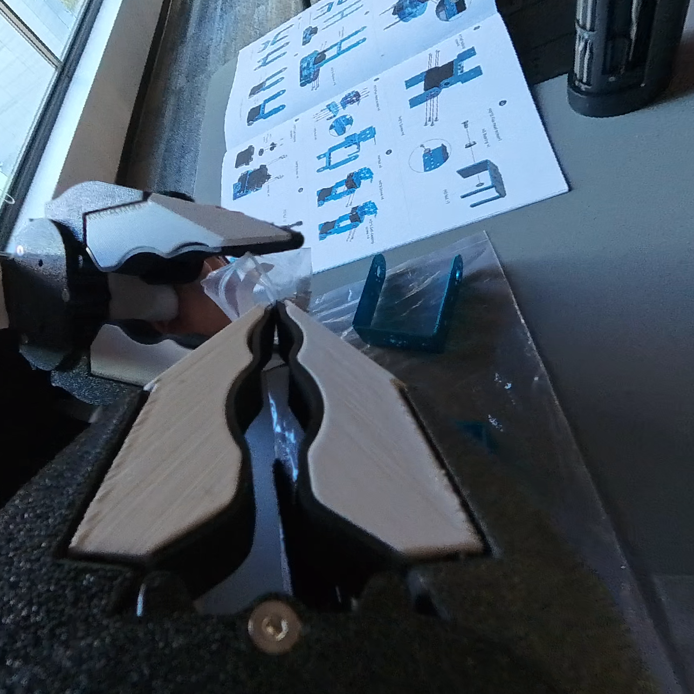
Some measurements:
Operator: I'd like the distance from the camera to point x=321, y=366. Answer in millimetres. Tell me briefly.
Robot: Point x=321, y=366 appears at a camera distance of 102 mm.
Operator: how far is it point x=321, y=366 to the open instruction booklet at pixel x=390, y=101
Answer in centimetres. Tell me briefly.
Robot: The 3D distance between point x=321, y=366 and the open instruction booklet at pixel x=390, y=101 comes to 38.1 cm.
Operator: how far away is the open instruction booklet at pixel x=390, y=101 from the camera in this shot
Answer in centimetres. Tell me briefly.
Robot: The range from the camera to the open instruction booklet at pixel x=390, y=101 is 40.5 cm.
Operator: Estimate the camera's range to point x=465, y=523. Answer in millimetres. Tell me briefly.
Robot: Relative to the camera, point x=465, y=523 sits at a depth of 71 mm.
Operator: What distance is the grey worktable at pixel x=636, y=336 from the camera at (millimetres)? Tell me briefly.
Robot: Along the camera's viewing axis, the grey worktable at pixel x=636, y=336 is 257 mm out.
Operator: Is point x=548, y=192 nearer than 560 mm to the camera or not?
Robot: Yes
